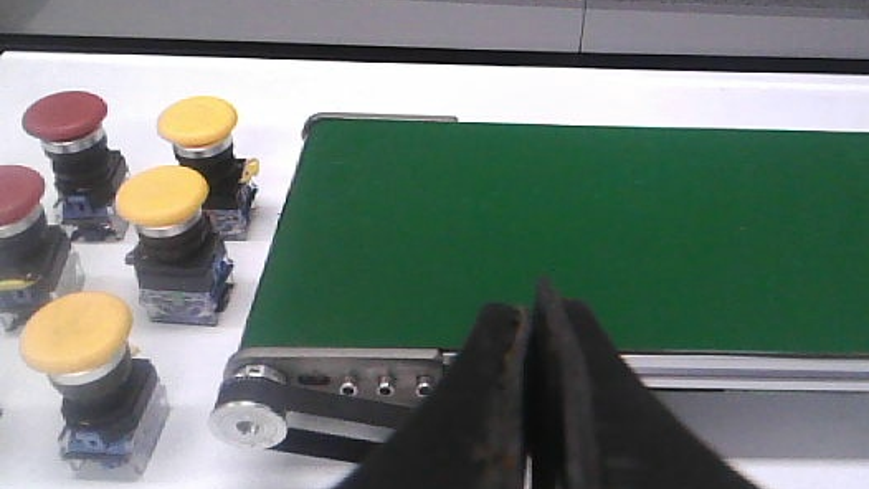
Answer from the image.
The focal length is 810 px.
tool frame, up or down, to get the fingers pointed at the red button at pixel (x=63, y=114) down
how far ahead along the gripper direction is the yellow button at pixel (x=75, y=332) around 172 millimetres
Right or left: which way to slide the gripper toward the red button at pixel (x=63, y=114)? left
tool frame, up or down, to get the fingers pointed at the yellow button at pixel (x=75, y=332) down
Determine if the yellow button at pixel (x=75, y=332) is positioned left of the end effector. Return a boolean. true
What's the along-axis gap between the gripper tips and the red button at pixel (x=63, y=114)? around 296 millimetres
